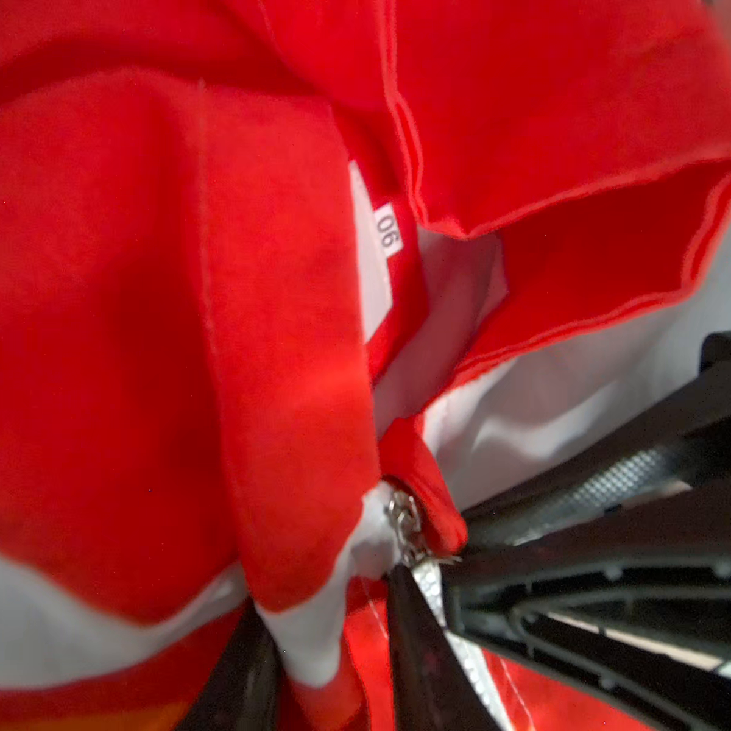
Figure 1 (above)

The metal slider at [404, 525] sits 9.0 cm from the camera.
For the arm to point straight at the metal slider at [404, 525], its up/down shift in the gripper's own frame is 1.7 cm up.
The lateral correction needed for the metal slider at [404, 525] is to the right.
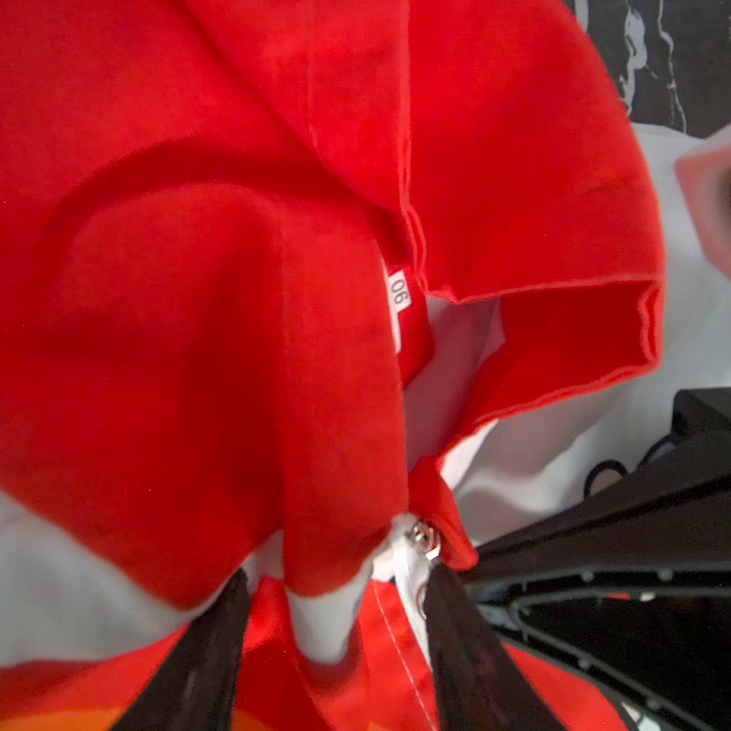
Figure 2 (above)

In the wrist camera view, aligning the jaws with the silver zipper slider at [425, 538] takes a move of 1.8 cm to the right and 1.2 cm up.
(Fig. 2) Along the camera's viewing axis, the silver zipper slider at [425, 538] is 9.2 cm out.
